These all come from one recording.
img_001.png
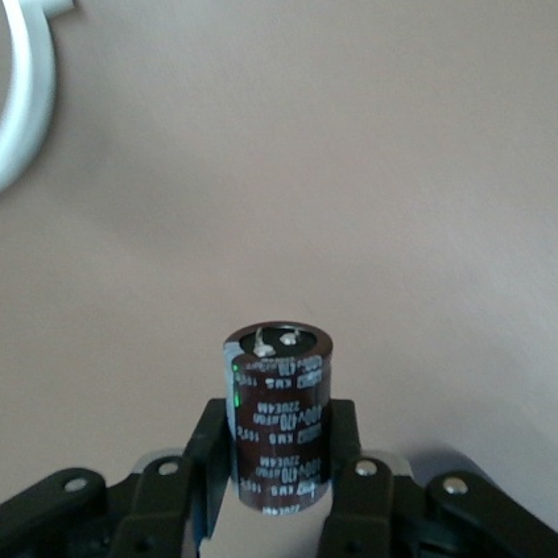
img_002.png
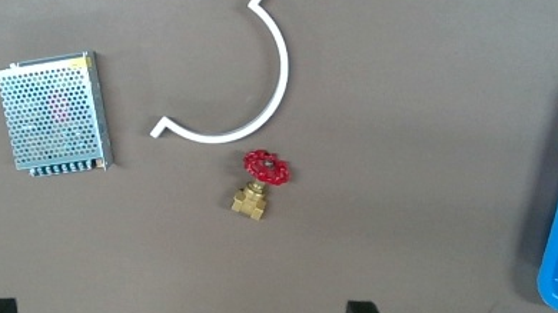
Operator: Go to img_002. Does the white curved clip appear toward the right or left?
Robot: left
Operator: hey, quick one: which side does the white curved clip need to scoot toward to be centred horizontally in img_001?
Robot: right
